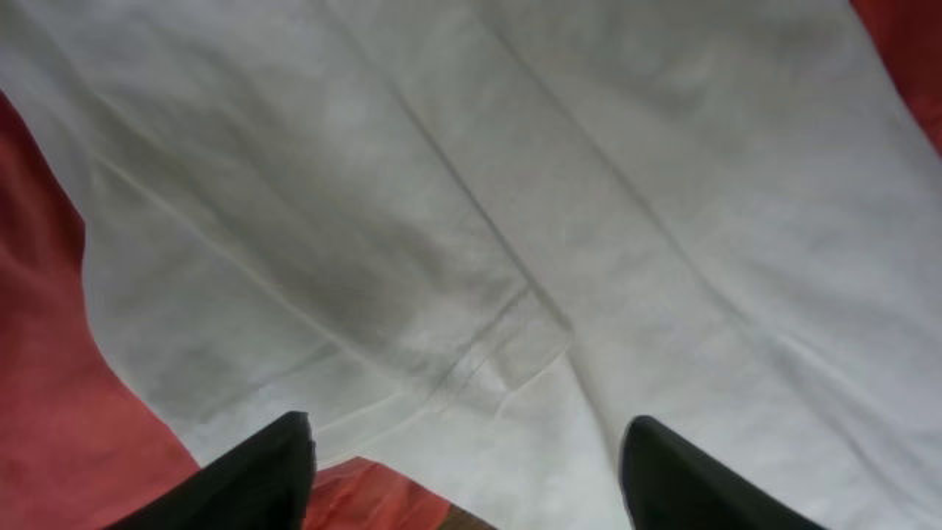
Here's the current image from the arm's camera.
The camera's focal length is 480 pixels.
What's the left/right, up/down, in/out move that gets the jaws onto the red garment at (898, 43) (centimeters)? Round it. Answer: right 13; up 7; forward 8
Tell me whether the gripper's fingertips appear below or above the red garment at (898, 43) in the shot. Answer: below
